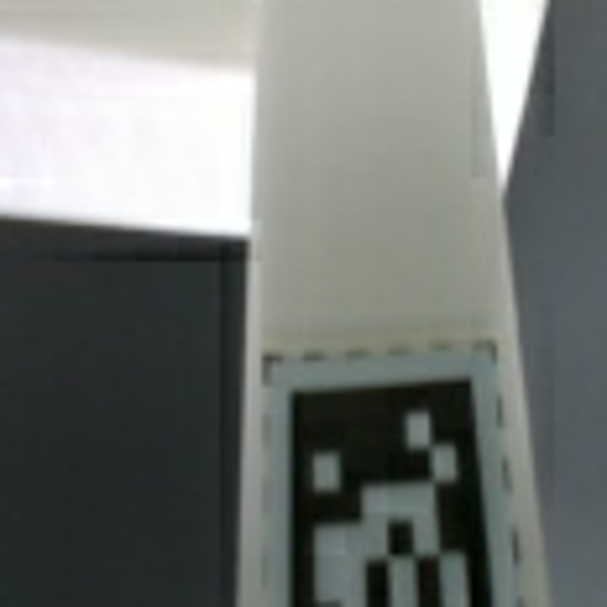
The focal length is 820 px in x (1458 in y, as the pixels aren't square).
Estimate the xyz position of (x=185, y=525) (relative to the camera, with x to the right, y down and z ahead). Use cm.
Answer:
(-4.0, 4.3, 28.3)

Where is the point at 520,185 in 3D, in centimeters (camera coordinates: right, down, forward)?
(6.1, -1.9, 23.0)

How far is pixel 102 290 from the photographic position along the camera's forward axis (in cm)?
23.8

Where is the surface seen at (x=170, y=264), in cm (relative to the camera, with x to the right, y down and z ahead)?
(-3.7, -0.6, 23.5)

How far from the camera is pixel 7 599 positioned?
0.293 m

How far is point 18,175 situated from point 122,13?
0.099 ft

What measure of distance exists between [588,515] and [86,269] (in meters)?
0.182

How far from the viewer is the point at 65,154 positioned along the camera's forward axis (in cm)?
18.3

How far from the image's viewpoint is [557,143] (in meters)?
0.224

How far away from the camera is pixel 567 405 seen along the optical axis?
269 mm

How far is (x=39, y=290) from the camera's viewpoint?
0.236 metres

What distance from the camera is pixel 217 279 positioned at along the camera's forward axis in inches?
9.38

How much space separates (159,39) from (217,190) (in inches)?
0.88

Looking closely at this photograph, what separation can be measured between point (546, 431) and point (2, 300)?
0.172 meters

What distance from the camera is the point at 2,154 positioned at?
182 millimetres

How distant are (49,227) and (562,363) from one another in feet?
0.513

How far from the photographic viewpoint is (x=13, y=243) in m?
0.230

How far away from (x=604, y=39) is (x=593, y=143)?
0.064ft
